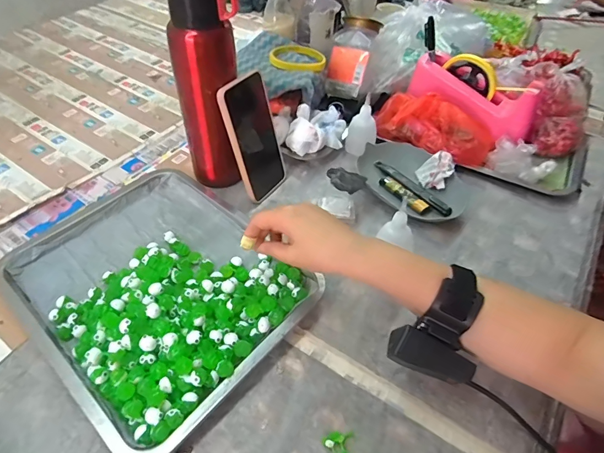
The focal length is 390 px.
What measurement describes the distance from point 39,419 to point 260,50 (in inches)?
23.99

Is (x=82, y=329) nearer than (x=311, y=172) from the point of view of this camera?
Yes

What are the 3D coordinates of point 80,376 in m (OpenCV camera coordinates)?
(-0.207, 0.140, 0.352)

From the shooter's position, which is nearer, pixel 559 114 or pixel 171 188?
pixel 171 188

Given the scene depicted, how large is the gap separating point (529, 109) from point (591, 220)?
0.575 ft

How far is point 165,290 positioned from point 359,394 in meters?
0.223

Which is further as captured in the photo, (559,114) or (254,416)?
(559,114)

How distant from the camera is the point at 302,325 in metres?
0.421

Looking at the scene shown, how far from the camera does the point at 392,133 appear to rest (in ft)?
2.000

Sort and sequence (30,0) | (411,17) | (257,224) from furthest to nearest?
(30,0) → (411,17) → (257,224)

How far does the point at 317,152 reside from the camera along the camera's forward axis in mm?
588

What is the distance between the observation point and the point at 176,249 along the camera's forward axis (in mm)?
467

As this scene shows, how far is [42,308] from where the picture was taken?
40.5 cm

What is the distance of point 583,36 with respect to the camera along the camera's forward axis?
0.996 meters

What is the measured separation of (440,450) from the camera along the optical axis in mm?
345

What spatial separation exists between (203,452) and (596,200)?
0.589 metres

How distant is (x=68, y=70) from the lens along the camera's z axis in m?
0.763

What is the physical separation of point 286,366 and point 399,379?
0.363 feet

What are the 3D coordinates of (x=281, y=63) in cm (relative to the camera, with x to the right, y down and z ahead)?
(-3.4, -26.5, 63.1)

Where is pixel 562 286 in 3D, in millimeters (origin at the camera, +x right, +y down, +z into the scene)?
(301, 70, 467)

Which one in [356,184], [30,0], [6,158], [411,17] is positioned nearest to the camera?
[356,184]

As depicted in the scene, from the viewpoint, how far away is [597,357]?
0.313 m

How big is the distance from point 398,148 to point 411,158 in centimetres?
2.6
